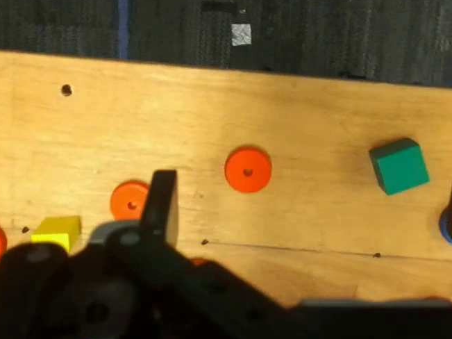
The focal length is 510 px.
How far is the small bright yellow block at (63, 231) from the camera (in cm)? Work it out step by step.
Actual size ≈ 3.2 cm
Endpoints: (40, 224), (79, 236)
Size in the image = √((79 − 40)² + (236 − 224)²) = 41 px
Depth = focal length × actual size ÷ size in the image = 510 × 3.2 ÷ 41 = 39.8 cm
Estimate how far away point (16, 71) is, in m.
0.392
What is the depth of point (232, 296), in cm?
8.8
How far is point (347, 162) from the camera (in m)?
0.410
